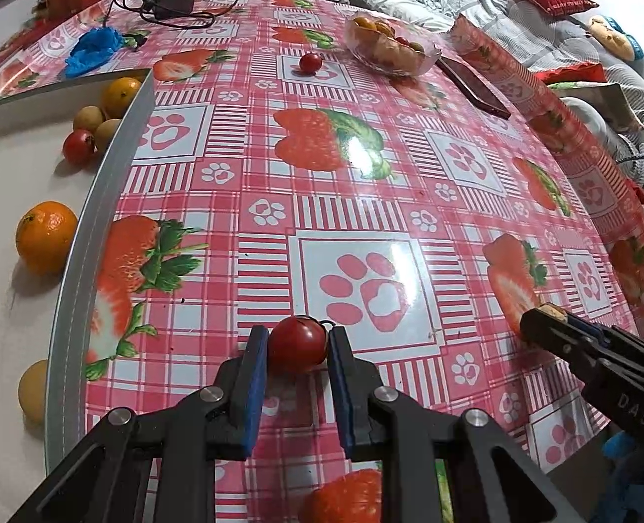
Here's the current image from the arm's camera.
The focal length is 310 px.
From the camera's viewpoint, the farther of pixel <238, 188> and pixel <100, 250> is pixel <238, 188>.
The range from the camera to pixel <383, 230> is 0.173 m.
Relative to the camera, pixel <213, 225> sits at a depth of 0.148 m.
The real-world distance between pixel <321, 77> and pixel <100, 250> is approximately 0.251 m.
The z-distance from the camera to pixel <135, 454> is 0.051 m.
